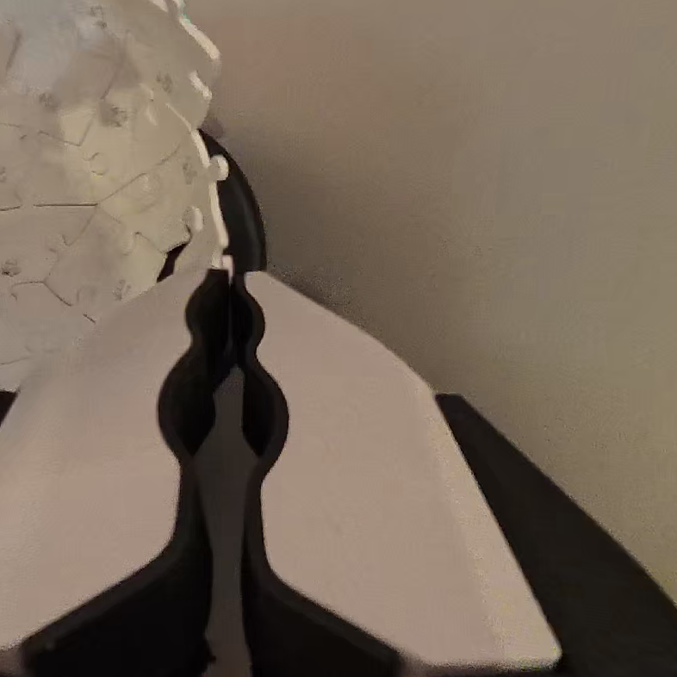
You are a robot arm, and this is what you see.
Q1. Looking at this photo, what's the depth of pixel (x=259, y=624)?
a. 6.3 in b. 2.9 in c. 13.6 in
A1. b.

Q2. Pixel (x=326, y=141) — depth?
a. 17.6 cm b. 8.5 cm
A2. a.

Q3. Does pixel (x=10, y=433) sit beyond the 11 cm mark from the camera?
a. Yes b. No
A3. b.

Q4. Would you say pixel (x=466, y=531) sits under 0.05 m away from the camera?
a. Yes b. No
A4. b.

